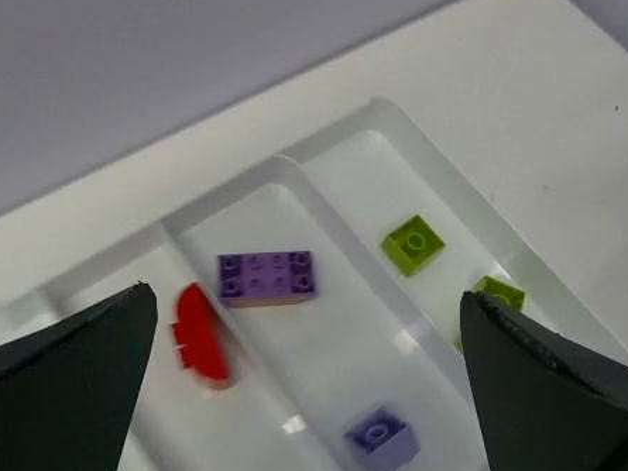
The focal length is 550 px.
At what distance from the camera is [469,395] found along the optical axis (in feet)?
1.186

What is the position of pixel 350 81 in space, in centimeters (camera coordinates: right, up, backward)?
(3.3, 13.6, -48.5)

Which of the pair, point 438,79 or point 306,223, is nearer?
point 306,223

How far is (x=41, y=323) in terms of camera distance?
34.9 centimetres

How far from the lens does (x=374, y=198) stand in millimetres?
431

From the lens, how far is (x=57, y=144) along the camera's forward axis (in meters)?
0.370

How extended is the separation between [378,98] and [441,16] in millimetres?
180

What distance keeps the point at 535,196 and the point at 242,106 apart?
0.840 feet

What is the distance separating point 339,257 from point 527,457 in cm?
30.2

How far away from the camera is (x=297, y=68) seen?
480 millimetres

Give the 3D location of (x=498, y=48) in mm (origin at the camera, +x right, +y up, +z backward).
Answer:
(181, 183, -534)

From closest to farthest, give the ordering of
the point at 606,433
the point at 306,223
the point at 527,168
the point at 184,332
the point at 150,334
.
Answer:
the point at 606,433, the point at 150,334, the point at 184,332, the point at 306,223, the point at 527,168

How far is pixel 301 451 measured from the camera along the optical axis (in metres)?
0.339

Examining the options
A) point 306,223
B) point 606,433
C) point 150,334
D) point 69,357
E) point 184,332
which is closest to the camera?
point 606,433

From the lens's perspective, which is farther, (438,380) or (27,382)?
(438,380)

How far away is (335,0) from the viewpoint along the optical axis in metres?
0.438

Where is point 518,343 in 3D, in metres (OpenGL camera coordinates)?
(0.040, -0.021, -0.107)

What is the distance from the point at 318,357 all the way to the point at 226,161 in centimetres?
16.7

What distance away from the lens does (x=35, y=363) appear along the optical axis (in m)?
0.092

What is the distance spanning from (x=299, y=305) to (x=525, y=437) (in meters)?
0.283

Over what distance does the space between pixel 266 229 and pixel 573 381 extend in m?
0.327

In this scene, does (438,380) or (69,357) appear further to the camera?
(438,380)

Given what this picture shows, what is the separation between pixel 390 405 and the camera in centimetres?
36.0
